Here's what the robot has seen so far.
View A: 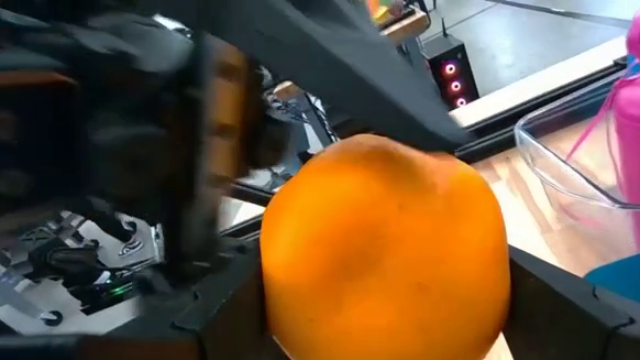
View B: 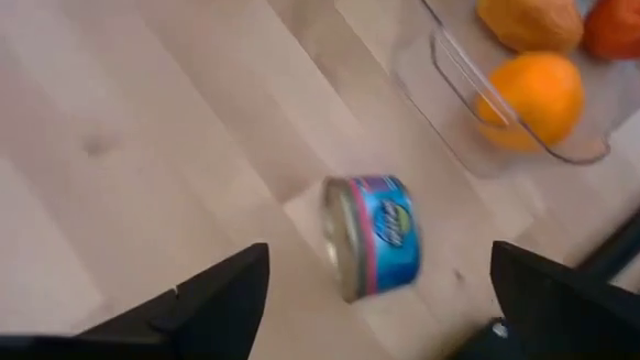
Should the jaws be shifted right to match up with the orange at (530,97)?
Yes
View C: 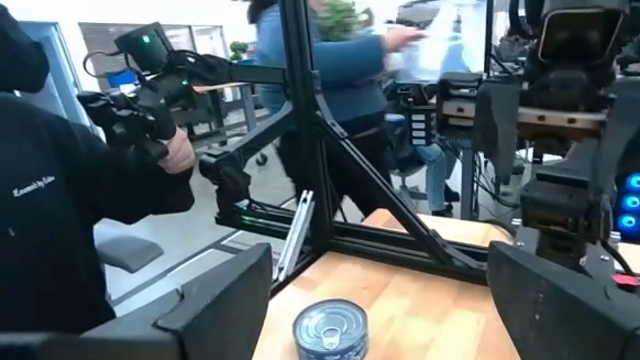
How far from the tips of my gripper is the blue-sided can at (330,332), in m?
0.310
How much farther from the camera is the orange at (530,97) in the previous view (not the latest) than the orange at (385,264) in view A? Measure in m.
0.176
